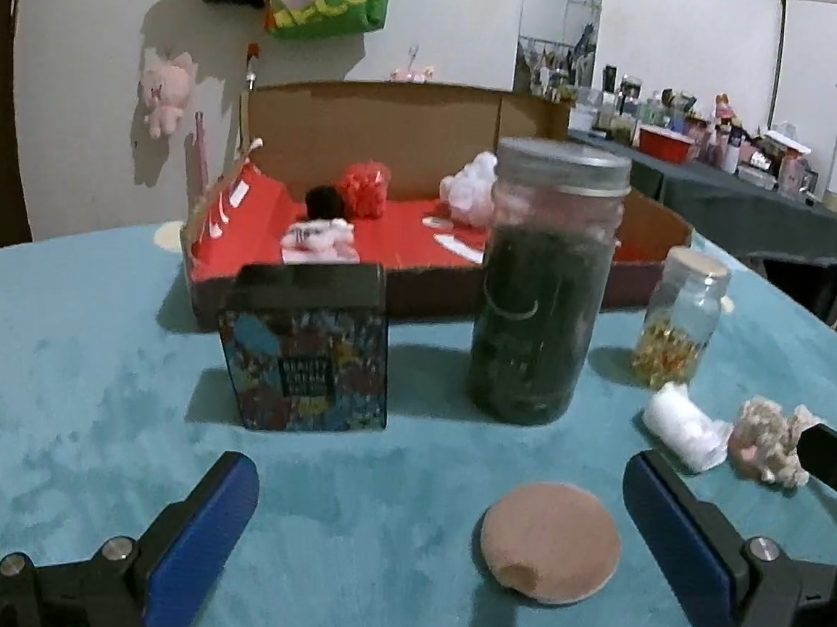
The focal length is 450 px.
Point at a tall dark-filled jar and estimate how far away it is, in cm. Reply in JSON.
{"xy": [548, 282], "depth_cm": 17.3}
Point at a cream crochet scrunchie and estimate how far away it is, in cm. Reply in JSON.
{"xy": [769, 442], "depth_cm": 17.4}
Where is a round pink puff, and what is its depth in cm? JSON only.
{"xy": [551, 543], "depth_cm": 14.6}
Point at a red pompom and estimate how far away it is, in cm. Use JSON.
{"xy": [363, 188], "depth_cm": 40.8}
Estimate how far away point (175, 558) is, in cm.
6.3
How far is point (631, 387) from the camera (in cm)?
24.2
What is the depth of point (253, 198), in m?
0.38
